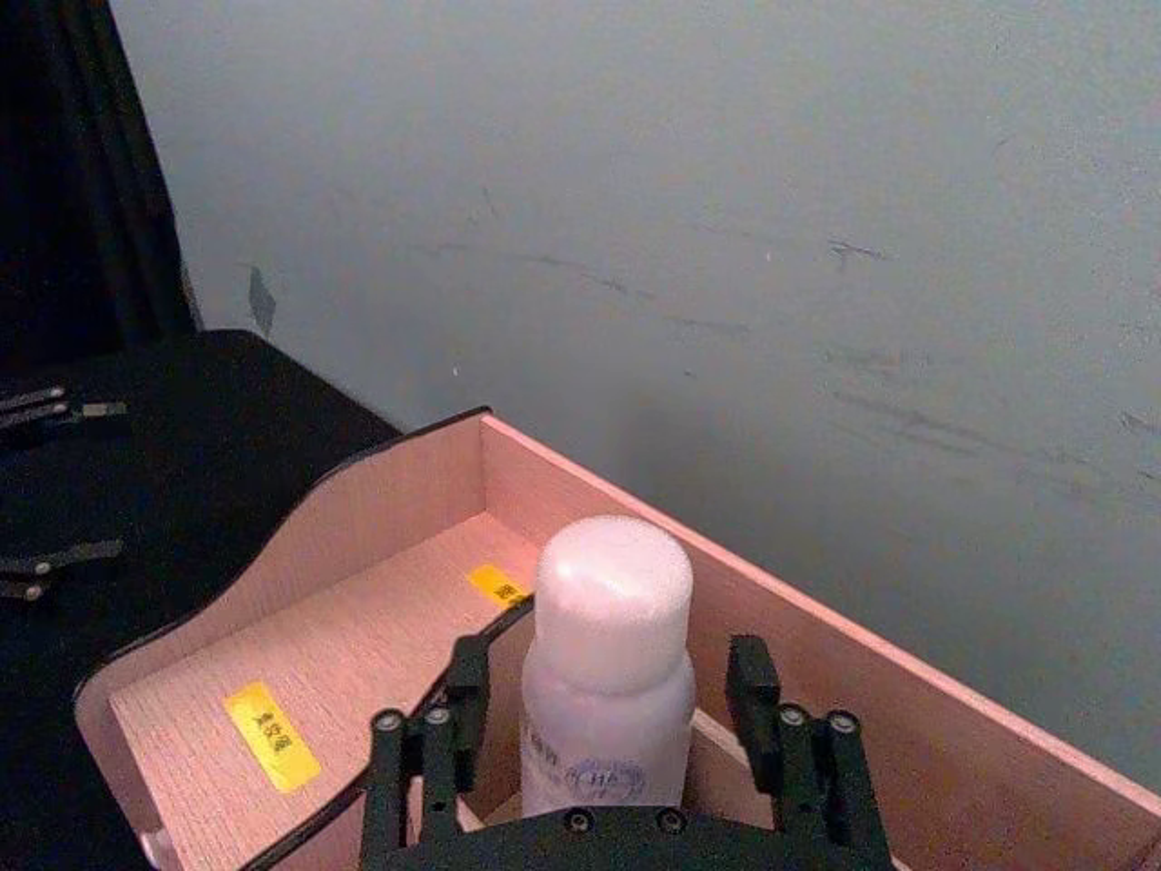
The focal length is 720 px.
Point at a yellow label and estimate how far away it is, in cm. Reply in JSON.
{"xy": [280, 752], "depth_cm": 23.8}
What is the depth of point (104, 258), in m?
0.804
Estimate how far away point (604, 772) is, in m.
0.162
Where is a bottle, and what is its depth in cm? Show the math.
Location: (606, 688)
Endpoints: (525, 666), (690, 666)
Size in pixels = 690 − 525 = 165 px
True size ≈ 3.9 cm
Distance from the camera = focal length × true size / size in pixels = 720 × 3.9 / 165 = 17.0 cm
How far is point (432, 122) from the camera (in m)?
0.433
